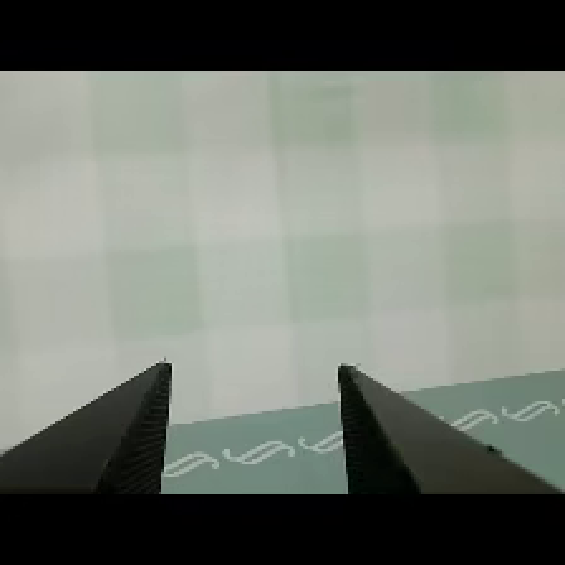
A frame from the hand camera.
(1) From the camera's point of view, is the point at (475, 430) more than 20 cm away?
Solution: Yes
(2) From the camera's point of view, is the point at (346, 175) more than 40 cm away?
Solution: No
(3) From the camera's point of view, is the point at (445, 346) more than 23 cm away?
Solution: Yes
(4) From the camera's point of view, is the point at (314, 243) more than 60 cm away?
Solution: No
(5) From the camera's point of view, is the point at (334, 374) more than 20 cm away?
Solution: Yes
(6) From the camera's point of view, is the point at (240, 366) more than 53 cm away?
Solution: No
